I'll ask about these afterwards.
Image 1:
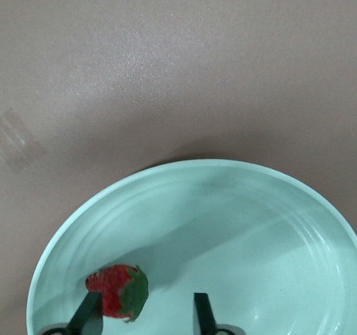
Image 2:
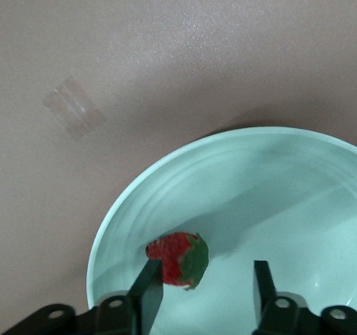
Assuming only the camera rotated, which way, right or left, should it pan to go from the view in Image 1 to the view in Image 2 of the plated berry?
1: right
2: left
2
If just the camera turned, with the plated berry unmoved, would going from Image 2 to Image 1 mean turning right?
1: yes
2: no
1
